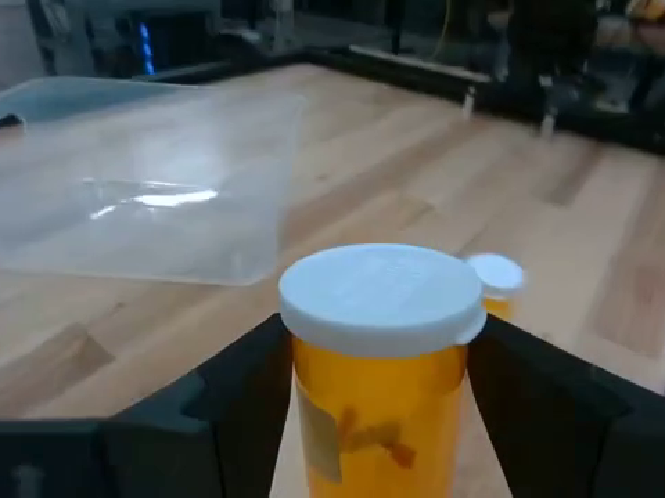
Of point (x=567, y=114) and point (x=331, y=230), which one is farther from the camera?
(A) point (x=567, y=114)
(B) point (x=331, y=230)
A
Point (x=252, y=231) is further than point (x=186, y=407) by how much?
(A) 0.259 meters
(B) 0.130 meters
A
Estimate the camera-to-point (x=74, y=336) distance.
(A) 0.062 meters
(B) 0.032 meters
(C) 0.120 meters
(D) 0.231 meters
D
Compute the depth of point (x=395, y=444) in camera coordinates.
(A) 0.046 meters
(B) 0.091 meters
B
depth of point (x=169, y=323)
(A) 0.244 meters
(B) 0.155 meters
A
